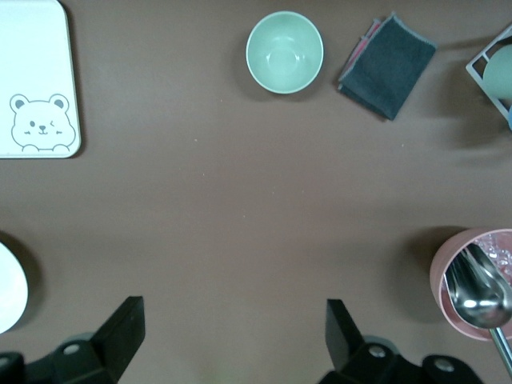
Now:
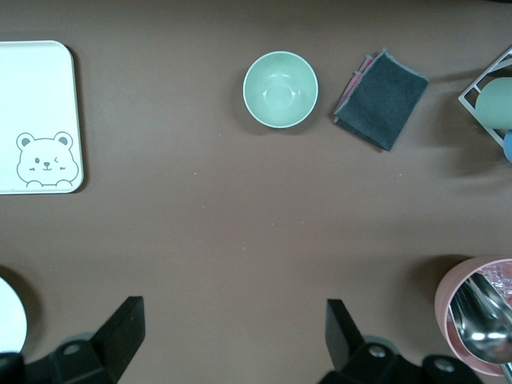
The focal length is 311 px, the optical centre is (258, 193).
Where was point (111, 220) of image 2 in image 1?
[110, 186]
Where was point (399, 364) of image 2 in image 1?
on the gripper
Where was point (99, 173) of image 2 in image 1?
[97, 138]
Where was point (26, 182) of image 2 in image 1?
[22, 146]
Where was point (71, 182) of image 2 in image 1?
[68, 147]
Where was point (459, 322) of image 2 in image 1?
[453, 291]
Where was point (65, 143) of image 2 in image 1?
[61, 106]
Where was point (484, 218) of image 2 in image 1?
[483, 190]
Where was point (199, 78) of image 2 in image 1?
[200, 39]
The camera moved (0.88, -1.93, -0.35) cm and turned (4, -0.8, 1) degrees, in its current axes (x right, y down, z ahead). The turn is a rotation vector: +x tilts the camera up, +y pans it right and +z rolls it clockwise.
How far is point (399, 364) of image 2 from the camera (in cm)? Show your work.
In image 1: it moves with the camera, so can't triangulate
Estimated depth ≈ 10.2 cm
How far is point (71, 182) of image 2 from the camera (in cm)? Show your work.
In image 1: (68, 147)
Lens distortion: small
Corrected for the turn = (68, 147) rotated by (-4, 0.8, -1) degrees = (75, 173)
Parallax in y = 173 - 182 = -9 px, too small to triangulate
Estimated depth ≈ 57.1 cm
